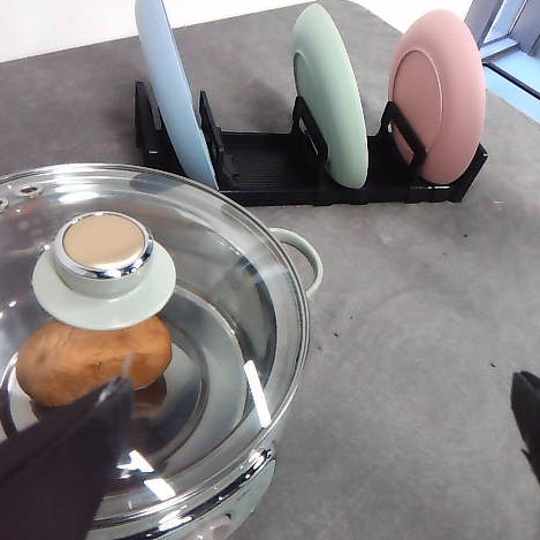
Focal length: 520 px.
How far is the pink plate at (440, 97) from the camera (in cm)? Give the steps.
Actual size ≈ 17.1 cm
Edges: (413, 22), (469, 162)
Size in pixels = √((469 − 413)² + (162 − 22)²) = 151 px
Depth = focal length × actual size / size in pixels = 520 × 17.1 / 151 = 58.9 cm
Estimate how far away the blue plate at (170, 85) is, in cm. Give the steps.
Actual size ≈ 3.1 cm
Edges: (153, 96), (189, 85)
Size in pixels = √((189 − 153)² + (96 − 85)²) = 38 px
Depth = focal length × actual size / size in pixels = 520 × 3.1 / 38 = 42.4 cm
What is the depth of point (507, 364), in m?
0.537
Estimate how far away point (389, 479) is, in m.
0.425
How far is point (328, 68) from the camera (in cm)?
49.7
